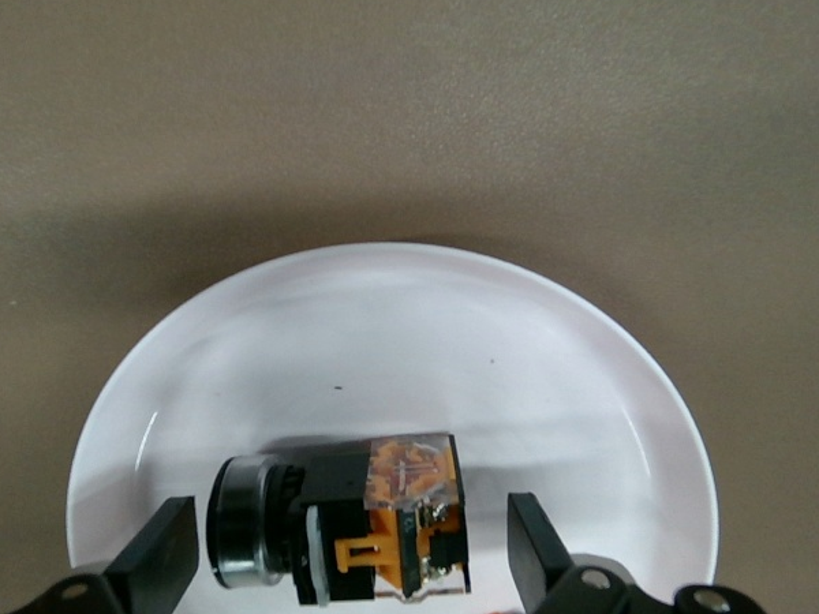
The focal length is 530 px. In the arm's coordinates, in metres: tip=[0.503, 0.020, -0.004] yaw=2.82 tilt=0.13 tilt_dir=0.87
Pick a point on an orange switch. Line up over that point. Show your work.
Orange switch: pixel (343, 521)
Spot straight below the gripper: (351, 504)
Error right in the picture ≈ 0.001 m
Error up in the picture ≈ 0.016 m (as if seen from straight overhead; perspective puts the point's pixel below the landing spot)
Picture right, in the arm's axes = (cos(yaw), sin(yaw)) = (cos(2.82), sin(2.82)) = (-0.949, 0.316)
Picture up, in the arm's axes = (-sin(yaw), cos(yaw)) = (-0.316, -0.949)
Move = error right × picture right + error up × picture up = 0.001 × (-0.949, 0.316) + 0.016 × (-0.316, -0.949) = (-0.006, -0.015) m
New position = tip + move = (0.503, 0.020) + (-0.006, -0.015) = (0.497, 0.005) m
Length of the move = √((-0.006)² + (-0.015)²) = 0.016 m
Lined up before moving (within 0.02 m)? 0.016 < 0.02, so yes
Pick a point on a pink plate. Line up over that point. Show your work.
Pink plate: pixel (356, 324)
Spot straight below the gripper: (351, 504)
Error right in the picture ≈ 0.003 m
Error up in the picture ≈ 0.059 m
Picture right, in the arm's axes = (cos(yaw), sin(yaw)) = (cos(2.82), sin(2.82)) = (-0.949, 0.316)
Picture up, in the arm's axes = (-sin(yaw), cos(yaw)) = (-0.316, -0.949)
Move = error right × picture right + error up × picture up = 0.003 × (-0.949, 0.316) + 0.059 × (-0.316, -0.949) = (-0.021, -0.055) m
New position = tip + move = (0.503, 0.020) + (-0.021, -0.055) = (0.482, -0.035) m
Length of the move = √((-0.021)² + (-0.055)²) = 0.059 m
Lined up before moving (within 0.02 m)? 0.059 ≥ 0.02, so no
